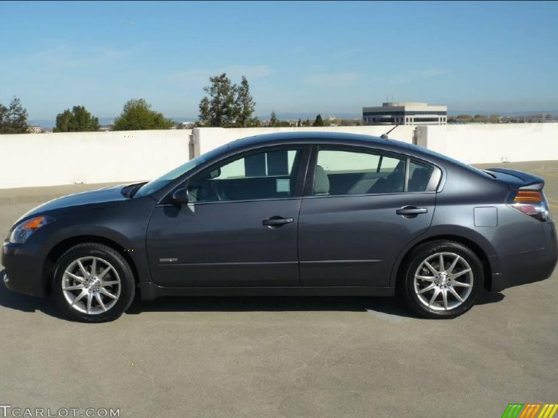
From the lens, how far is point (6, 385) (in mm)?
3770

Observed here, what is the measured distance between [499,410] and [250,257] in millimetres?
2172

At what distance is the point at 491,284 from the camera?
4.86m

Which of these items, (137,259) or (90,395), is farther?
(137,259)

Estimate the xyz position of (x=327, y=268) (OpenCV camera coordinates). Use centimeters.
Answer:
(40, 49, 479)

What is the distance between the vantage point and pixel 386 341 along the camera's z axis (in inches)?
175

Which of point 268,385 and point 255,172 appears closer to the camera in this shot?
point 268,385

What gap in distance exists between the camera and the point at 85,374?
3.94m

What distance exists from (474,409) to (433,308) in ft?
4.75

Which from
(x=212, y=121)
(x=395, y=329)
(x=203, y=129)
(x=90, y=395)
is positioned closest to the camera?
(x=90, y=395)

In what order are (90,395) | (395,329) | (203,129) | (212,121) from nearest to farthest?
(90,395)
(395,329)
(203,129)
(212,121)

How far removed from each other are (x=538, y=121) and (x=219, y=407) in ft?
68.0

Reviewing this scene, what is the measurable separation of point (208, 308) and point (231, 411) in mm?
1831

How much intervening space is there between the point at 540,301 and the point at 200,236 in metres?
3.16

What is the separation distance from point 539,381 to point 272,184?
2476 millimetres

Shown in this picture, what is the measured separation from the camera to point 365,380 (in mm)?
3826

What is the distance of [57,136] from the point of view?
13648mm

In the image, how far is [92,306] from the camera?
4860 mm

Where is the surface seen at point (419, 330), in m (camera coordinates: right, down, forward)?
(1.13, 0.97, 4.66)

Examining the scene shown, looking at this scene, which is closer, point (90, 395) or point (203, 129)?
point (90, 395)

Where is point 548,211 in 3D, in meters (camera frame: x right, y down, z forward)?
(2.33, 0.02, 5.04)

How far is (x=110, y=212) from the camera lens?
4814mm

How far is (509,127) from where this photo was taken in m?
17.1
